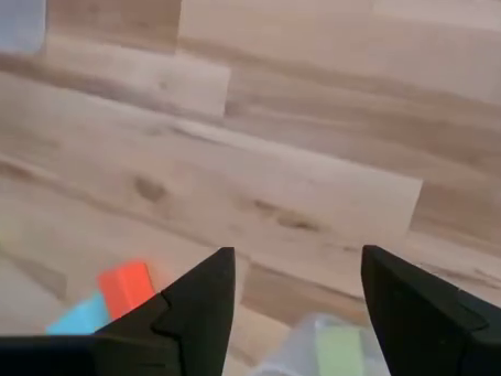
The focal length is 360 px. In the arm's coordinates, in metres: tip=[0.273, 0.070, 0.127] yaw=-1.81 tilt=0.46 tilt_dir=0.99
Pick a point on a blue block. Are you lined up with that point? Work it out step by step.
Blue block: at (87, 318)
Spot straight below the gripper: (377, 188)
Error right in the image ≈ -0.238 m
Error up in the image ≈ -0.130 m
Image right, in the arm's axes = (cos(yaw), sin(yaw)) = (cos(-1.81), sin(-1.81)) = (-0.237, -0.972)
Image up, in the arm's axes = (-sin(yaw), cos(yaw)) = (0.972, -0.237)
Move = error right × image right + error up × image up = -0.238 × (-0.237, -0.972) + (-0.130) × (0.972, -0.237) = (-0.070, 0.262) m
Goal = tip + move = (0.273, 0.070) + (-0.070, 0.262) = (0.203, 0.332) m
Distance to move = √((-0.070)² + 0.262²) = 0.271 m
Lined up (within 0.02 m)? 0.271 ≥ 0.02, so no
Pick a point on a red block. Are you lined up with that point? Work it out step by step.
Red block: at (123, 281)
Spot straight below the gripper: (377, 188)
Error right in the image ≈ -0.192 m
Error up in the image ≈ -0.087 m
Image right, in the arm's axes = (cos(yaw), sin(yaw)) = (cos(-1.81), sin(-1.81)) = (-0.237, -0.972)
Image up, in the arm's axes = (-sin(yaw), cos(yaw)) = (0.972, -0.237)
Move = error right × image right + error up × image up = -0.192 × (-0.237, -0.972) + (-0.087) × (0.972, -0.237) = (-0.039, 0.207) m
Goal = tip + move = (0.273, 0.070) + (-0.039, 0.207) = (0.234, 0.277) m
Distance to move = √((-0.039)² + 0.207²) = 0.211 m
Lined up (within 0.02 m)? 0.211 ≥ 0.02, so no
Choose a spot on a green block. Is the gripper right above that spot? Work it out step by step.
Green block: at (339, 343)
Spot straight below the gripper: (377, 188)
Error right in the image ≈ -0.019 m
Error up in the image ≈ -0.114 m
Image right, in the arm's axes = (cos(yaw), sin(yaw)) = (cos(-1.81), sin(-1.81)) = (-0.237, -0.972)
Image up, in the arm's axes = (-sin(yaw), cos(yaw)) = (0.972, -0.237)
Move = error right × image right + error up × image up = -0.019 × (-0.237, -0.972) + (-0.114) × (0.972, -0.237) = (-0.106, 0.045) m
Goal = tip + move = (0.273, 0.070) + (-0.106, 0.045) = (0.167, 0.115) m
Distance to move = √((-0.106)² + 0.045²) = 0.115 m
Lined up (within 0.02 m)? 0.115 ≥ 0.02, so no
